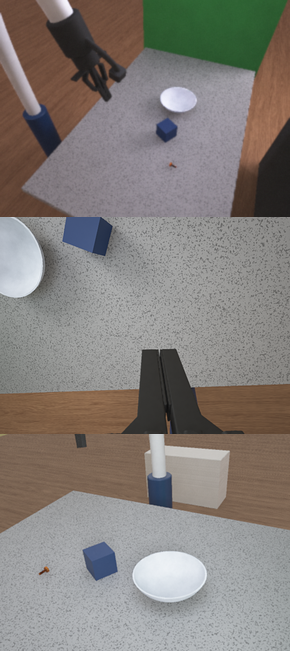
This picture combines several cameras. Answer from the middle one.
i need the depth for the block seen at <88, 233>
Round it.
That's 0.26 m.
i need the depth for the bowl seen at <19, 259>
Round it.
That's 0.35 m.
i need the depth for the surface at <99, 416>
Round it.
That's 1.38 m.
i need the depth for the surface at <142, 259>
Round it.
That's 0.31 m.
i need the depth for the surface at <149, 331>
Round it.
That's 0.35 m.
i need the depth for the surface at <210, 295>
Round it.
That's 0.31 m.
